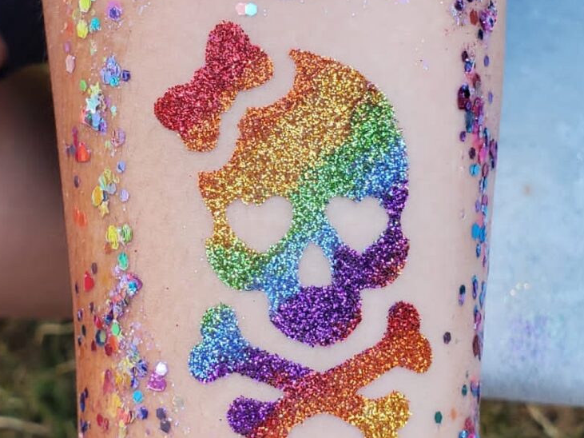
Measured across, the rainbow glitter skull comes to 0.036 metres.
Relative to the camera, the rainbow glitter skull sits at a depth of 0.205 metres.
